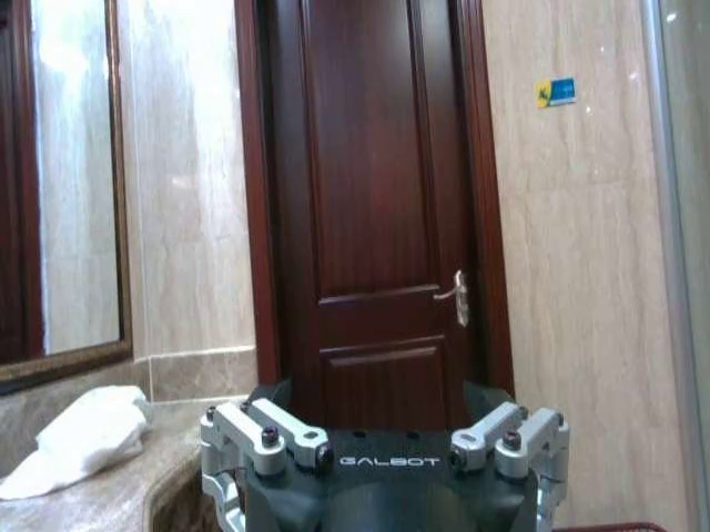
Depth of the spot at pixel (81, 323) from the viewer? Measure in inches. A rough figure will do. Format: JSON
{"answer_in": 49}
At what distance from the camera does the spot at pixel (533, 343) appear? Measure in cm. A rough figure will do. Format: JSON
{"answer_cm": 117}
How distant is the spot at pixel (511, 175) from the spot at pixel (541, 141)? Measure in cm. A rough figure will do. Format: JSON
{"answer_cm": 13}
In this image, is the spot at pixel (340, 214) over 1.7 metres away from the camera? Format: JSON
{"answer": false}
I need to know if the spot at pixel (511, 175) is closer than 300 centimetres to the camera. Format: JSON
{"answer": true}
